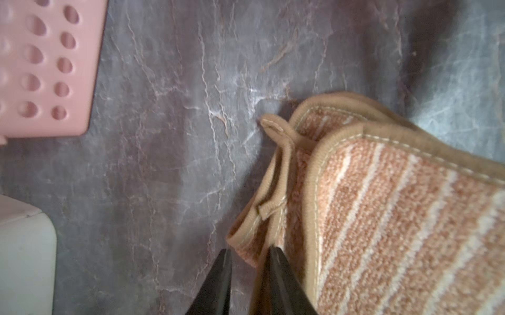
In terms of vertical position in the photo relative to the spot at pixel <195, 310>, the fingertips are further up.
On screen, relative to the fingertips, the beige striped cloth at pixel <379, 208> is higher.
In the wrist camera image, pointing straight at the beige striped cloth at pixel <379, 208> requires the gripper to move up.
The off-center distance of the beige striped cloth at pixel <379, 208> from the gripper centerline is 6.5 cm to the right.
